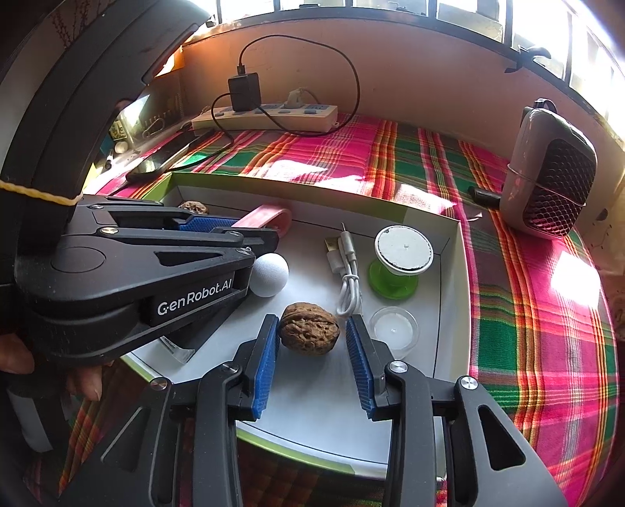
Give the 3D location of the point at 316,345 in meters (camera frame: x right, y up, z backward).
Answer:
(0.003, -0.039, -0.106)

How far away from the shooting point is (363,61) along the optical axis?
0.978 ft

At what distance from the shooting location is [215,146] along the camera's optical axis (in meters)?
0.304

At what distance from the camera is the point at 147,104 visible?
341 millimetres

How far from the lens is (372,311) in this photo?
0.137m

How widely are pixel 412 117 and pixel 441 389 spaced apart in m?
0.435

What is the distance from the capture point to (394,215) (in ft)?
0.491

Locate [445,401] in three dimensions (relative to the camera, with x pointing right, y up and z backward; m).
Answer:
(0.045, -0.047, -0.061)

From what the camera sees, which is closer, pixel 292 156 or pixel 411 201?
pixel 411 201

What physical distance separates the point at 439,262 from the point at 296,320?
113 mm

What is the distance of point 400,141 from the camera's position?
0.300 meters

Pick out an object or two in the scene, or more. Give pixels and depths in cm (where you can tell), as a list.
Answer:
- green-based round stand (400, 257): 12.1 cm
- small white ball (269, 273): 13.2 cm
- walnut (310, 328): 10.7 cm
- coiled white USB cable (346, 268)
- small clear cup (393, 327)

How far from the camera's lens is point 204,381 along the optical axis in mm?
68

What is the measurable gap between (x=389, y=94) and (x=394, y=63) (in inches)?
2.48

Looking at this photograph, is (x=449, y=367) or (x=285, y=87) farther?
(x=285, y=87)

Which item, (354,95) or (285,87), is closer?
(354,95)

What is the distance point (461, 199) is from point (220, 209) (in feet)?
0.786

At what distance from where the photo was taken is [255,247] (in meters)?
0.130
